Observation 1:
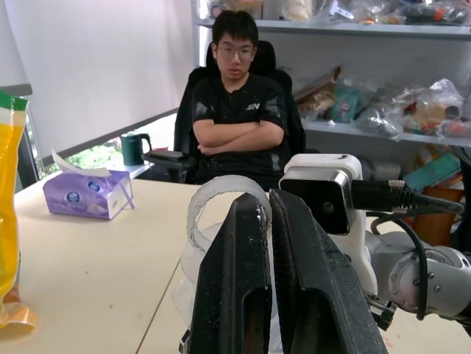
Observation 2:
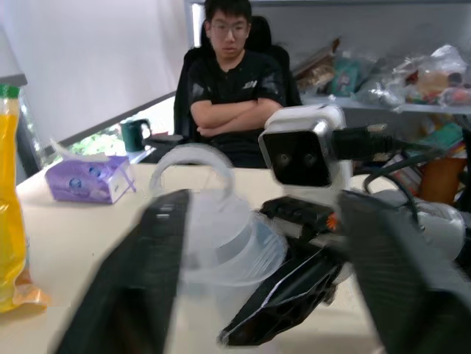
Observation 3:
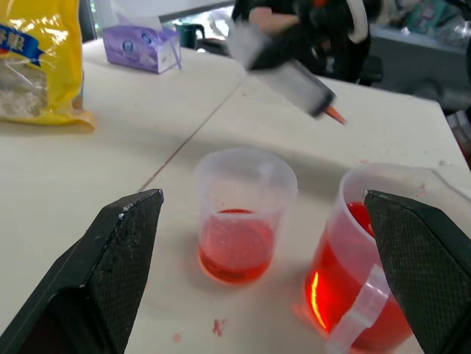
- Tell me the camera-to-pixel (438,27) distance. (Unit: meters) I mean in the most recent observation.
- approximately 1.212 meters
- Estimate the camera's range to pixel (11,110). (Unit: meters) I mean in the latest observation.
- approximately 0.360 meters
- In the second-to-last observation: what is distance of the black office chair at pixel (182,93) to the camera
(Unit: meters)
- approximately 1.279 meters
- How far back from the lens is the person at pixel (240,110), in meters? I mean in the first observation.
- approximately 1.142 meters
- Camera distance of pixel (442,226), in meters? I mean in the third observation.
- approximately 0.069 meters
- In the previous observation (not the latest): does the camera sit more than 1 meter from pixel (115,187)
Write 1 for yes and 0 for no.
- 0
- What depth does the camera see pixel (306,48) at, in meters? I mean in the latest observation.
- approximately 0.246 meters
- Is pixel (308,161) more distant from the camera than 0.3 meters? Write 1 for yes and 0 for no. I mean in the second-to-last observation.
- 0
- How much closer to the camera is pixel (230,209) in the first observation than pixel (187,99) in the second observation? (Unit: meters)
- 1.176 meters
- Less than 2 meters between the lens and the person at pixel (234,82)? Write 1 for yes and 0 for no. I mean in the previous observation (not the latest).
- 1
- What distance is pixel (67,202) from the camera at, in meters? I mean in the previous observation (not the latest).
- approximately 0.537 meters
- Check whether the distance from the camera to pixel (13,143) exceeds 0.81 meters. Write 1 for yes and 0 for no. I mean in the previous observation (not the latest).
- 0
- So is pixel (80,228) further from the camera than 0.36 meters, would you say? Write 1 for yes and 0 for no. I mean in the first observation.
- 1
